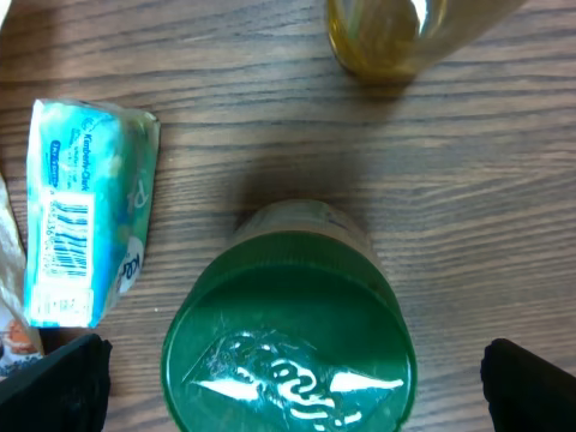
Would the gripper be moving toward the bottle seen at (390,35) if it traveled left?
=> nope
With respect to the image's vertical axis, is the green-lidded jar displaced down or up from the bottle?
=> down
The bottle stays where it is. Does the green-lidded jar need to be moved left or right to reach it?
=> right
